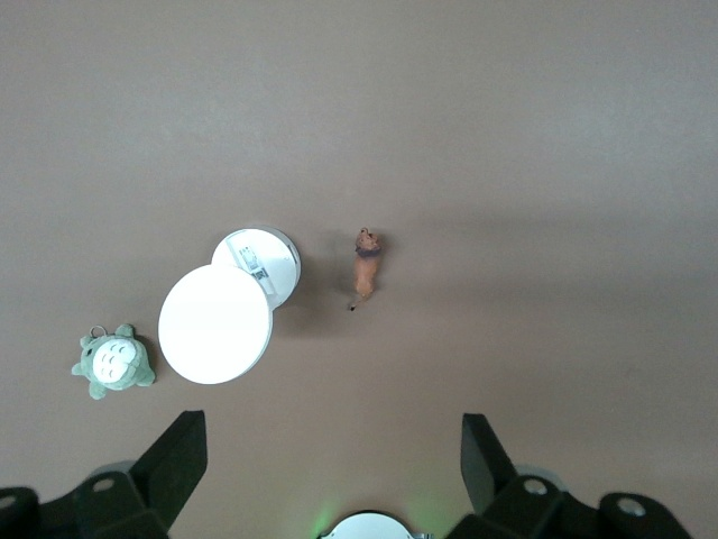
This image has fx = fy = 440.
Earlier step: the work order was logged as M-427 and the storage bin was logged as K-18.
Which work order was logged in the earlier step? The work order logged in the earlier step was M-427.
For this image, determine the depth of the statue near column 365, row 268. 563 millimeters
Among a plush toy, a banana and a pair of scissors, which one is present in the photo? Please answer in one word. Plush
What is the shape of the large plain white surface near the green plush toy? The large plain white surface is round.
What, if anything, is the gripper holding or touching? The gripper is not holding or touching any object.
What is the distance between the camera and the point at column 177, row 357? 420 millimeters
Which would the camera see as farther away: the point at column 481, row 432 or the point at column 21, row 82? the point at column 21, row 82
